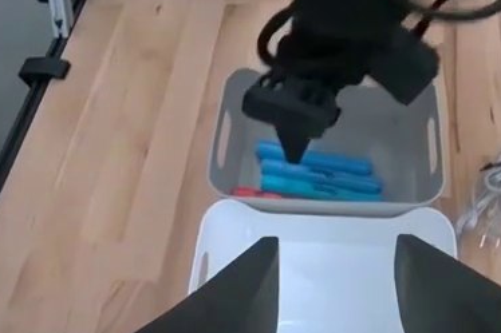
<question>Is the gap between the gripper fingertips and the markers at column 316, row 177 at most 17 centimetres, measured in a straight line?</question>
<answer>No</answer>
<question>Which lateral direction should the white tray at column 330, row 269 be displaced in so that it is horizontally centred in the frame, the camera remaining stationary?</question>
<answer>Left</answer>
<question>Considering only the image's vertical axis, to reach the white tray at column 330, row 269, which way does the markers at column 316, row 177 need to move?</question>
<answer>Down</answer>
